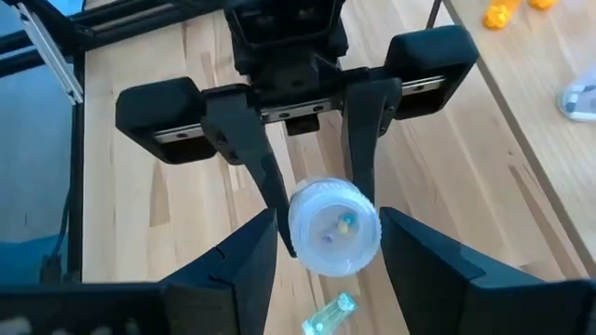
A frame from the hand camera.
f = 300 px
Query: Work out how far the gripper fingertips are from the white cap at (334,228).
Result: 0.4 centimeters in a straight line.
